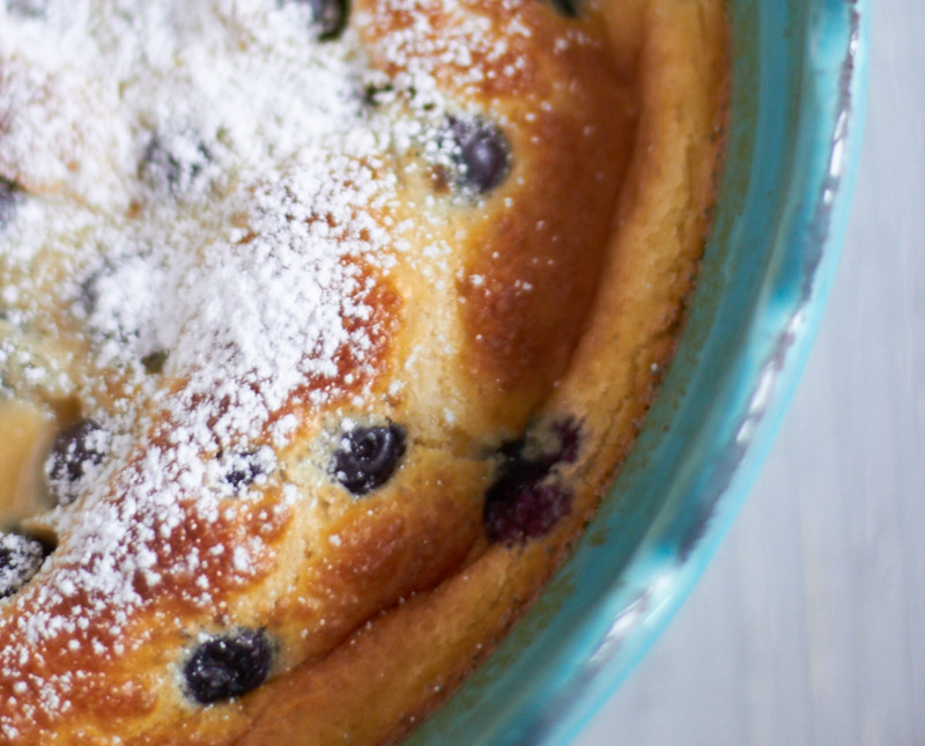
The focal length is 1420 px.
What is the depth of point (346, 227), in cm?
19.7
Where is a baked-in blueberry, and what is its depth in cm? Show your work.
Pixel: (228, 666)
Opposite edges: (186, 688), (269, 643)
Apparent span = √((269 - 186)² + (688 - 643)²) = 94 px
Physical span ≈ 1.3 cm
Depth = focal length · physical span / apparent span = 1420 · 1.3 / 94 = 19.6 cm
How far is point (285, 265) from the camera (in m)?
0.20
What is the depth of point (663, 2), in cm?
20.1
